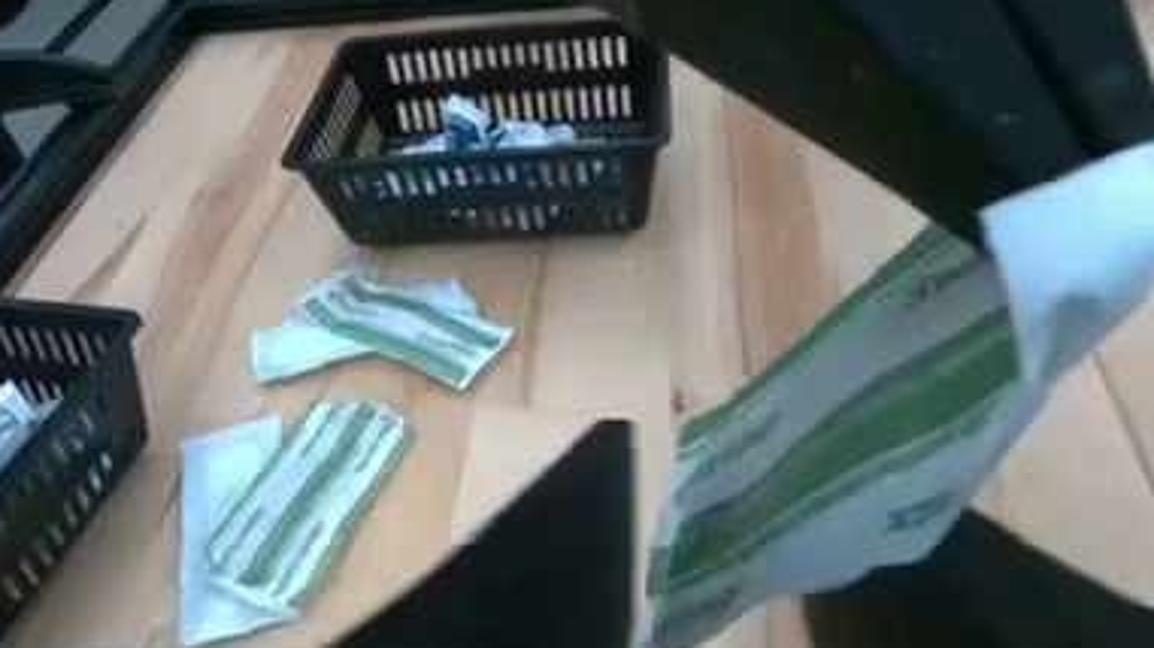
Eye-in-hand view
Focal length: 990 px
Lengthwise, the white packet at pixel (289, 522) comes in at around 78 millimeters.
